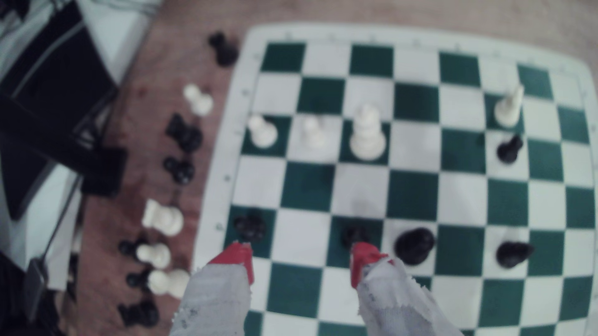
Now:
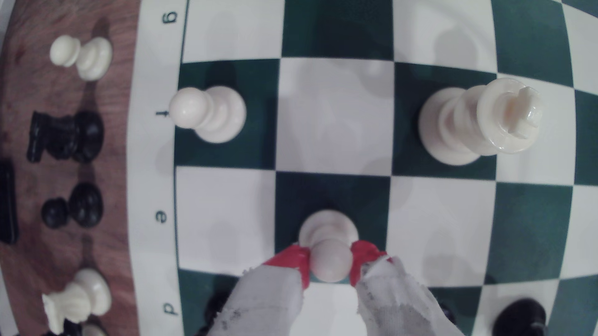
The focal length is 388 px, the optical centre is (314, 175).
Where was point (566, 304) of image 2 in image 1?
[446, 242]
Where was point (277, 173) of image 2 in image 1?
[288, 163]
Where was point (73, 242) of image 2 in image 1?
[167, 193]
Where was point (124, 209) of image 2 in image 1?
[207, 175]
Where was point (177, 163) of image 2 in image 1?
[242, 155]
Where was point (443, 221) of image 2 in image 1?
[360, 184]
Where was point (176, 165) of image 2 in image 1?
[241, 156]
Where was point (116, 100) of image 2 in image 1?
[212, 125]
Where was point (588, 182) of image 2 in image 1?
[449, 171]
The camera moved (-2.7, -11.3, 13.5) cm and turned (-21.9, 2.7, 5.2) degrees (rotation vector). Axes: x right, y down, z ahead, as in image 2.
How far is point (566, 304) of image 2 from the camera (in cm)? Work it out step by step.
In image 1: (446, 242)
Lens distortion: too large to triangulate
Depth ≈ 11.8 cm
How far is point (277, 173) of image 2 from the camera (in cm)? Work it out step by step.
In image 1: (288, 163)
Lens distortion: small
Without the rotation = (288, 163) rotated by (21.9, -2.7, -5.2) degrees = (258, 8)
Disparity in y = 8 - 173 = -165 px
Pixels from centre = 8 - 175 = -167 px
Depth = (focal length * move down - pixels from centre * move ahead) / disparity = (388 * (-11.3) - (-167) * 13.5) / (-165) = (-4384.4 - (-2254.5)) / (-165) = -2129.9 / (-165) = 12.9 cm
